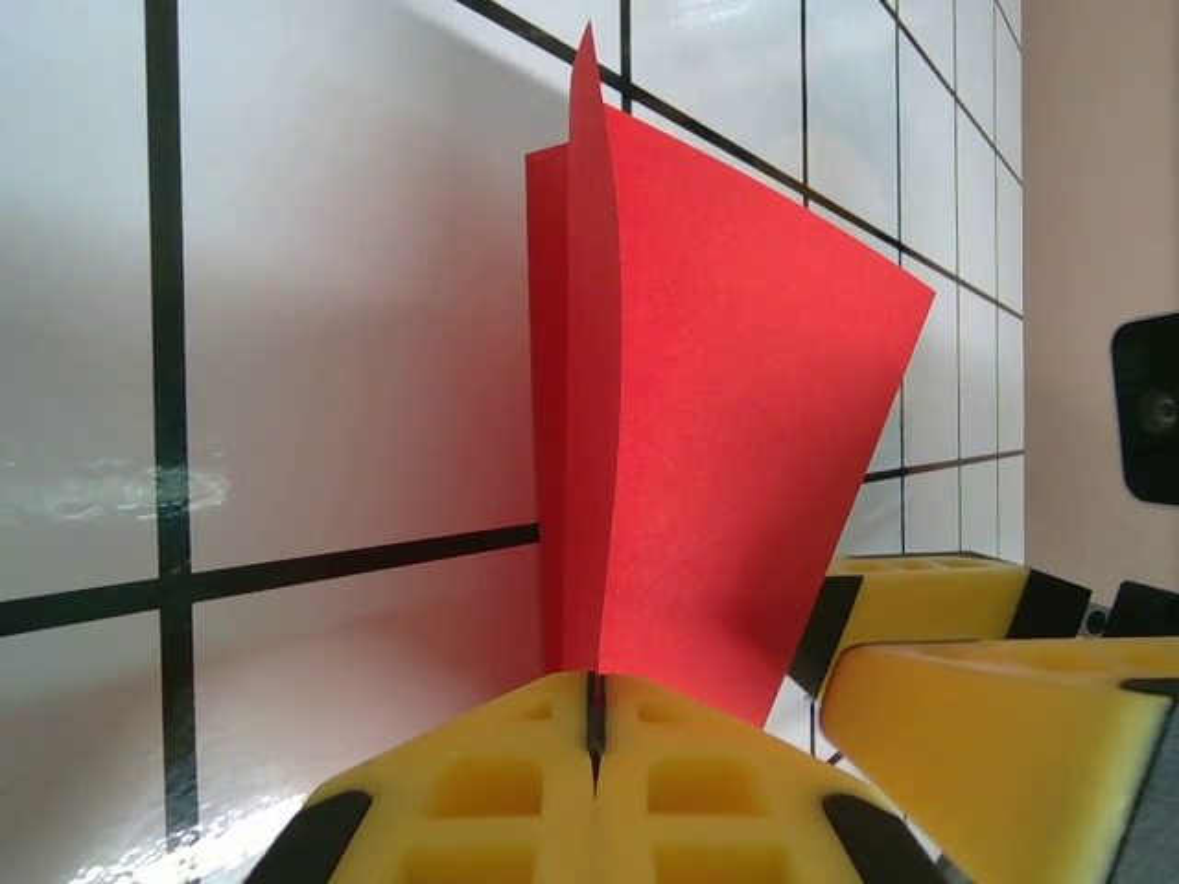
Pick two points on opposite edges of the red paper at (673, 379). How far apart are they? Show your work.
Real size ≈ 6.9 cm
Edge pixels: (535, 340), (877, 437)
Size in the image = √((877 - 535)² + (437 - 340)²) = 355 px
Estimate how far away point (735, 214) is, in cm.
12.0
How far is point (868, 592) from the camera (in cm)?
15.8
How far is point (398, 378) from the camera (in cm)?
12.1
